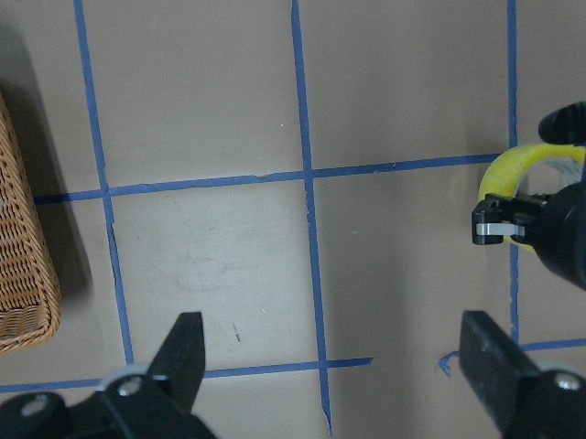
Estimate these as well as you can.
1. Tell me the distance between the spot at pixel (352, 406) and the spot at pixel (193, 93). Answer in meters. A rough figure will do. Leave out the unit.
0.43
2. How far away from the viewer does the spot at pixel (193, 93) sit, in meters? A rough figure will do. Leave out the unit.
0.48
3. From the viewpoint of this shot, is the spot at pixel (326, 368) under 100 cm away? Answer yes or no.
Yes.
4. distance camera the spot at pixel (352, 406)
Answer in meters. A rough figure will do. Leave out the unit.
0.54
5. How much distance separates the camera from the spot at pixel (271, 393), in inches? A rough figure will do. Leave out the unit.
21
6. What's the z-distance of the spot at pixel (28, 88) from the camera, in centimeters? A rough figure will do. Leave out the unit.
48
